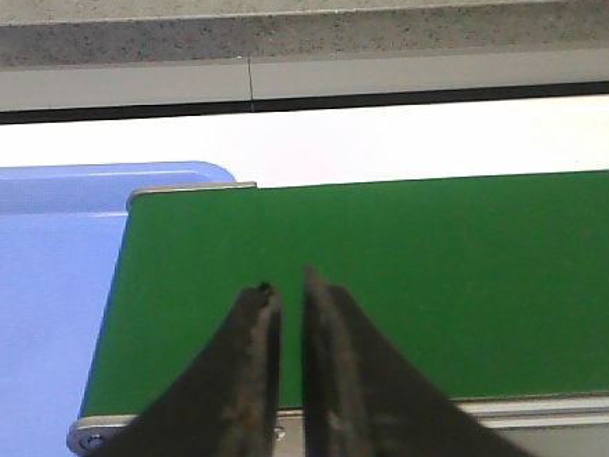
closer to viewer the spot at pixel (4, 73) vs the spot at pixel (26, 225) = spot at pixel (26, 225)
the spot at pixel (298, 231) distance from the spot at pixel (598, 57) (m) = 0.331
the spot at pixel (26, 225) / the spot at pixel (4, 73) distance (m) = 0.155
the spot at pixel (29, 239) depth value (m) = 0.471
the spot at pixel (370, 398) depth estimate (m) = 0.077
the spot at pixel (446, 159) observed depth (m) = 0.531
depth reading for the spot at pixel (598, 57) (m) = 0.554
